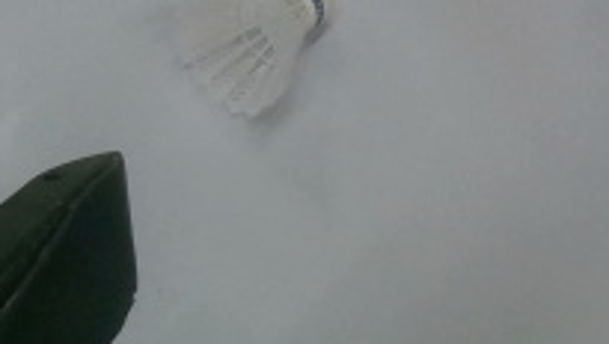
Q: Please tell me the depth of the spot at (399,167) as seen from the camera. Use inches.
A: 12.9 inches.
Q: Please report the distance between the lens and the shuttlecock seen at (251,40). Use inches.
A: 13.2 inches.
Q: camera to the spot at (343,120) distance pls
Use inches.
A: 13.0 inches.
